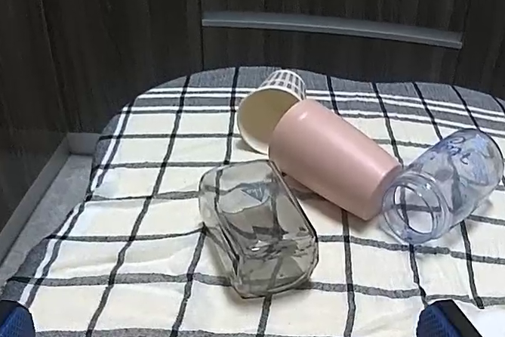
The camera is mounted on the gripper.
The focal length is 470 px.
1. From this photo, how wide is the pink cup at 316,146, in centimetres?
approximately 6.7 centimetres
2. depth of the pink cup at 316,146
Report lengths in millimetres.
approximately 396 millimetres
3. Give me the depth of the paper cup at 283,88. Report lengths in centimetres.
approximately 45.1 centimetres
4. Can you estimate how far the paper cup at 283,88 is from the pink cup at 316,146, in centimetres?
approximately 8.5 centimetres
